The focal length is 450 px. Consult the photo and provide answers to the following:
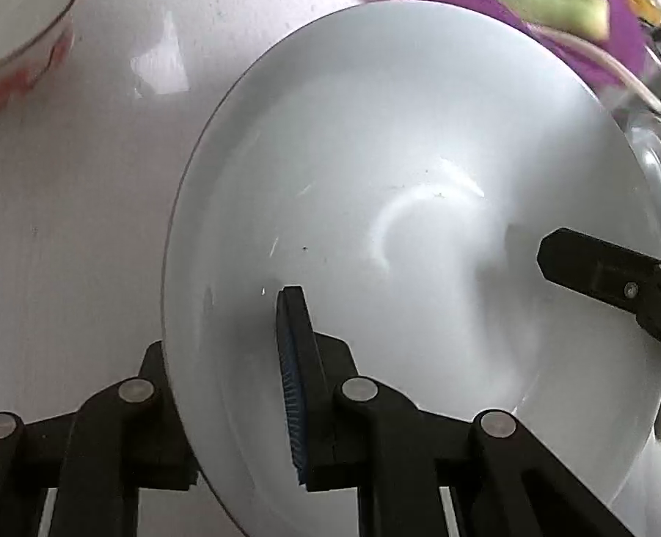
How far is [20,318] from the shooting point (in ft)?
0.417

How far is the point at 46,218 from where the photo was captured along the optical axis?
13.5 centimetres

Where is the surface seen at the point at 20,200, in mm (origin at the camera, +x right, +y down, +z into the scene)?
(-110, -21, 133)

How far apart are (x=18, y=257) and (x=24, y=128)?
5.1 cm

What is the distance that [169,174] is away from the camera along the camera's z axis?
6.05 inches

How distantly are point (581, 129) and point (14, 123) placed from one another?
0.220 metres

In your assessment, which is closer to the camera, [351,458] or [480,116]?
[351,458]

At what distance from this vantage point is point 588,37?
26.0cm

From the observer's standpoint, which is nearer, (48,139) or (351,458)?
(351,458)

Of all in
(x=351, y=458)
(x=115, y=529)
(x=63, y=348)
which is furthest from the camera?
(x=63, y=348)

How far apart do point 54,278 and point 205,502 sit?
95mm

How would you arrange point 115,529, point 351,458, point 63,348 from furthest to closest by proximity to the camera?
1. point 63,348
2. point 351,458
3. point 115,529

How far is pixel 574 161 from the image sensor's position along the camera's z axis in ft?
0.491

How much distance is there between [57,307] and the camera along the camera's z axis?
5.22 inches

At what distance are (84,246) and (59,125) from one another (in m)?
0.049

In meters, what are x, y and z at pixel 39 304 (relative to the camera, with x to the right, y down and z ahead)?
(-0.097, 0.016, 0.130)

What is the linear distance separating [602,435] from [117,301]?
0.177 m

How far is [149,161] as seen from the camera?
0.498 feet

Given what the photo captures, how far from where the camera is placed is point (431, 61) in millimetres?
131

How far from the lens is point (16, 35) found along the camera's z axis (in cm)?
13.8

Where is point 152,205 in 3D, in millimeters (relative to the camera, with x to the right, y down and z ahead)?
(-63, -21, 150)

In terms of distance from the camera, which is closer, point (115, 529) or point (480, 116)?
point (115, 529)
